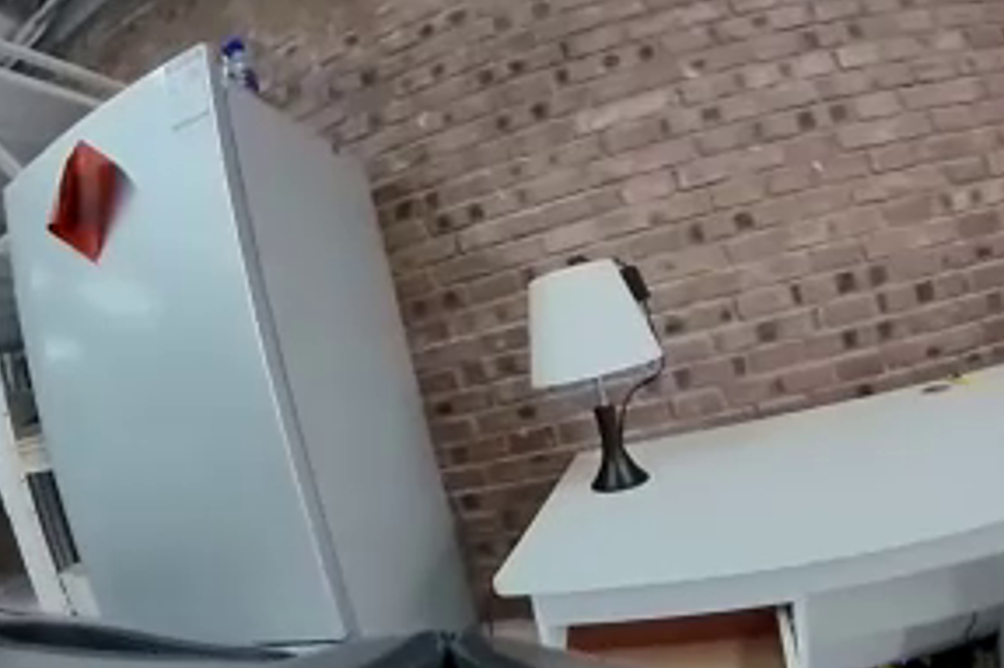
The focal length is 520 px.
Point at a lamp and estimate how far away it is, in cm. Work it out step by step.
Position in the image: (589, 313)
Edges: (533, 381), (651, 372)
Size in pixels = sqrt((651 - 533)**2 + (381 - 372)**2) = 118 px
Physical size ~ 18.0 cm
Depth = focal length * physical size / size in pixels = 520 * 18.0 / 118 = 79.3 cm
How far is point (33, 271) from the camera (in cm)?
75.0
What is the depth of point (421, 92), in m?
1.173
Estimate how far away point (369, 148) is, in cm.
122.4
